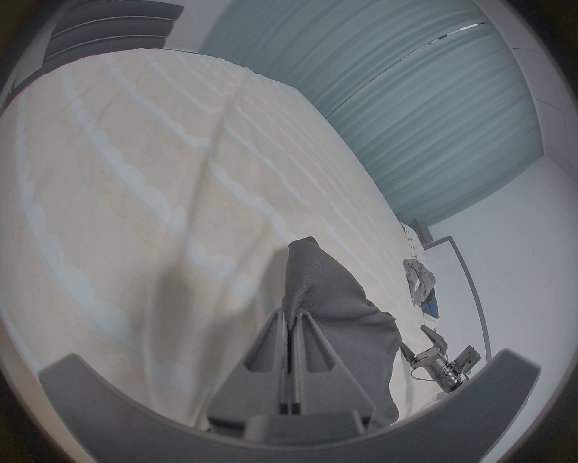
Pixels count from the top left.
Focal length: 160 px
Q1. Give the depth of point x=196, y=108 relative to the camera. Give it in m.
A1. About 0.15 m

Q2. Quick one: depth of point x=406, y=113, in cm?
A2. About 93 cm

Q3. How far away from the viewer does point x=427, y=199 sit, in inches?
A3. About 53 in

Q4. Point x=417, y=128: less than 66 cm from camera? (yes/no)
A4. No

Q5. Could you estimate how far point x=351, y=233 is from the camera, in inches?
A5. About 12 in

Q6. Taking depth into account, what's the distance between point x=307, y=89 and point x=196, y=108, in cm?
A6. About 145 cm

